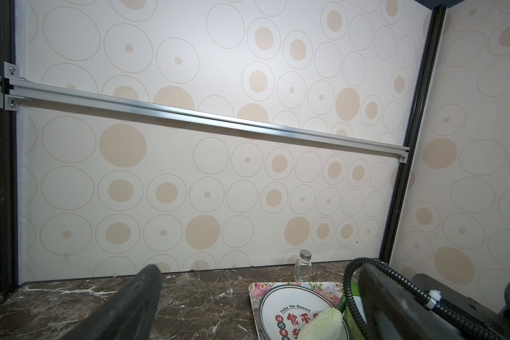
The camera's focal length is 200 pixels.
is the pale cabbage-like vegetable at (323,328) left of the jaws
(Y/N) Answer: N
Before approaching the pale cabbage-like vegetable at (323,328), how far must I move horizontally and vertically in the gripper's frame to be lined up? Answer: 13.0cm to the right and 36.1cm down
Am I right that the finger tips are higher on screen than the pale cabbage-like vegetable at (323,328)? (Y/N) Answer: Y
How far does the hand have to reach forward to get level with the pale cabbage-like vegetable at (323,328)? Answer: about 14.7cm
